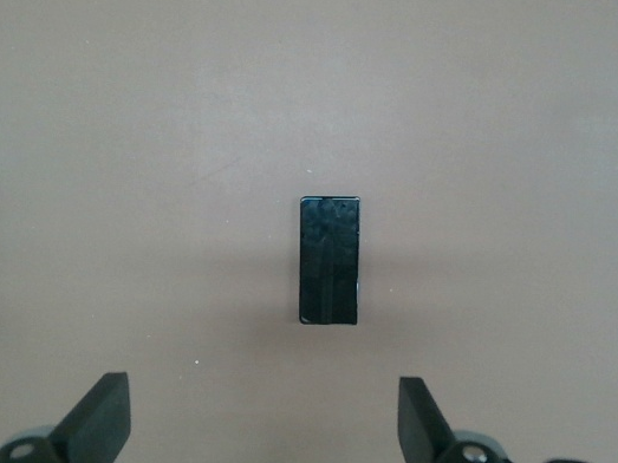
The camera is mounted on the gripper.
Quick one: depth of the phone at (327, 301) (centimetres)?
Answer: 55.6 cm
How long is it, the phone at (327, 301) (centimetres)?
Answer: 15.5 cm
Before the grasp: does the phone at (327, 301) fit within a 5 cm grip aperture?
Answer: No
